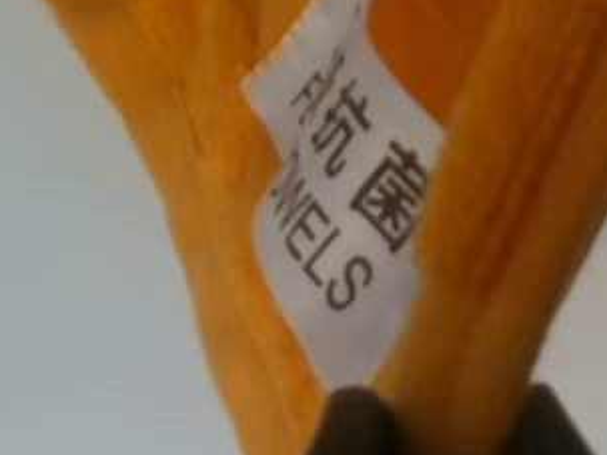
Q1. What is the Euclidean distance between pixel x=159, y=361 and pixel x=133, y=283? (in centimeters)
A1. Close to 1.9 centimeters.

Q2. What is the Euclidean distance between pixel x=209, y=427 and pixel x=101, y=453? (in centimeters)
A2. Close to 3.1 centimeters.

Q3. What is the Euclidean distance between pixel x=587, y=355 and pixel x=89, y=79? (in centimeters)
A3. Close to 13.0 centimeters.

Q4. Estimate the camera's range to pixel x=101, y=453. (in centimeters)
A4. 30.5 centimeters, roughly.

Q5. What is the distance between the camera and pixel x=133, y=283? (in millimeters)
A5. Roughly 294 millimeters.

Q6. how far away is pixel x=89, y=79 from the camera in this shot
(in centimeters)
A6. Roughly 28.8 centimeters.

